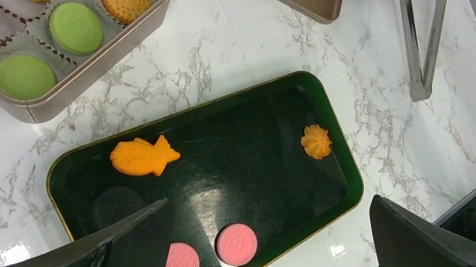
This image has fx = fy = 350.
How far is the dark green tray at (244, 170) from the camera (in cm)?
36.2
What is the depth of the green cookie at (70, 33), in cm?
33.5
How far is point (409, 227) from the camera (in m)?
0.10
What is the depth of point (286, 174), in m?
0.41
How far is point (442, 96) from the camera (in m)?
0.58
